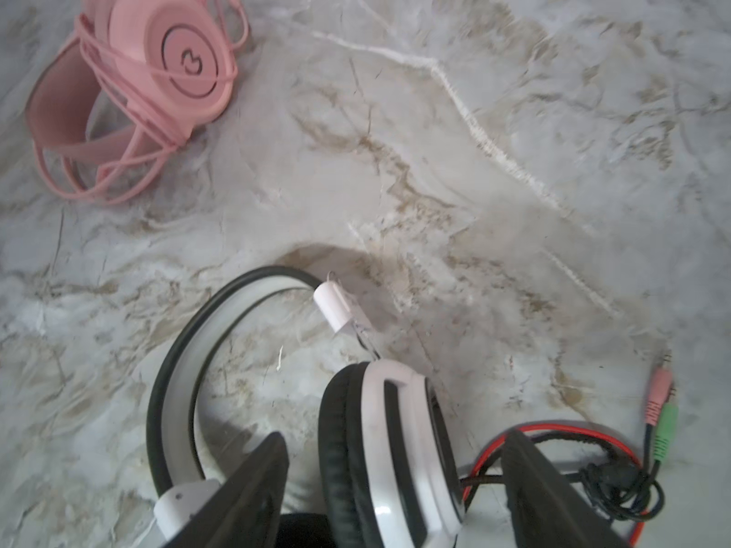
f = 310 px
<question>To bring the pink headphones within the gripper's grasp, should the gripper travel toward the camera image's right side?</question>
<answer>no</answer>
<question>Suppose the ear cup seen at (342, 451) leans over sideways onto the pink headphones. Which side of the ear cup should be propped, right or left, camera's view?</question>
<answer>left</answer>
<question>Leaving out the nearer of the ear cup and the pink headphones to the camera, is the ear cup the one left?</question>
<answer>no</answer>
<question>Turn the image a quarter turn counterclockwise. Which of the ear cup or the pink headphones would then be further left?</question>
<answer>the pink headphones</answer>
